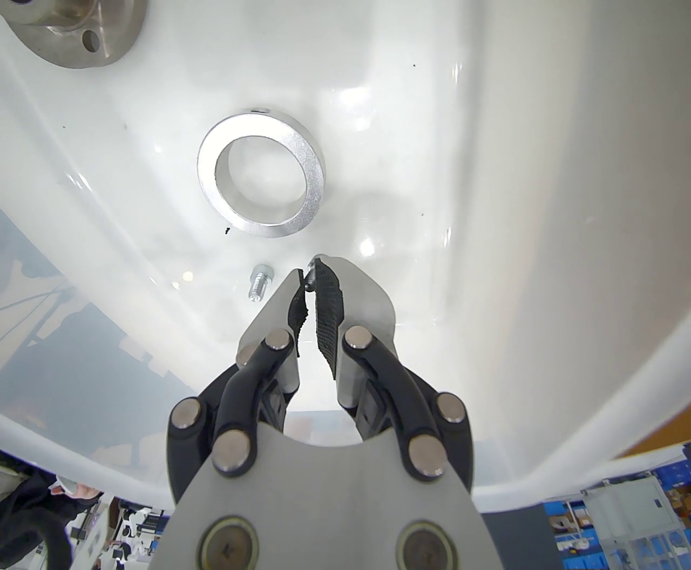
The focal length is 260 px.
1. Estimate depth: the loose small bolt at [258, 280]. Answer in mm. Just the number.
145
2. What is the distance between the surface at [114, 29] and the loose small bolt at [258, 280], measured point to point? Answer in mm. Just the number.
111
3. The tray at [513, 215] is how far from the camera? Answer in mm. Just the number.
123
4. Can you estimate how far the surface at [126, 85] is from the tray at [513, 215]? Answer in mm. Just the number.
175
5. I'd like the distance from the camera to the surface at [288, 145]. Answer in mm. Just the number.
93
